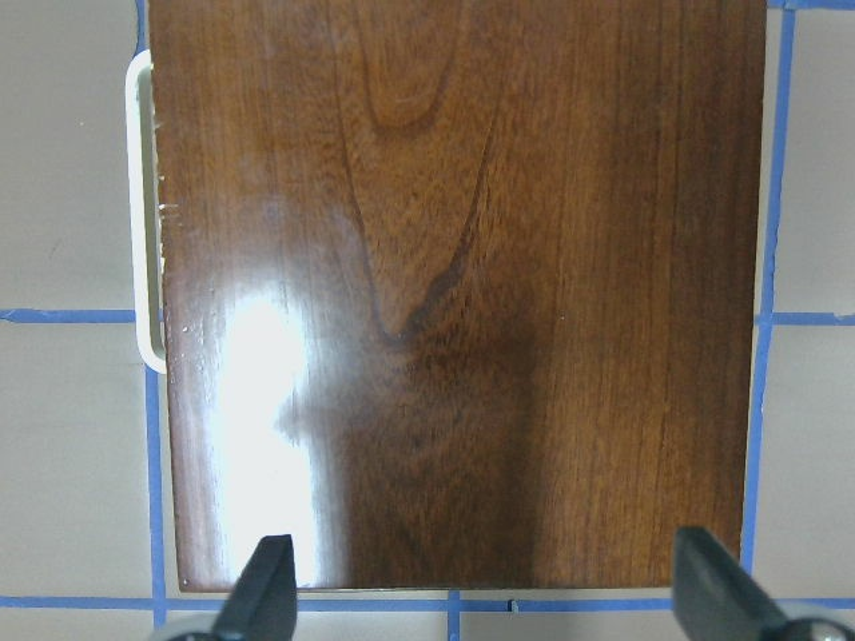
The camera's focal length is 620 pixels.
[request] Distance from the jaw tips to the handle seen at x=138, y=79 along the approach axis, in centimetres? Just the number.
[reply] 16.8
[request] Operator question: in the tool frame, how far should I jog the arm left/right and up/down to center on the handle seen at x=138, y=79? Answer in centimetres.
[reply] 16.1 left / 16.2 up
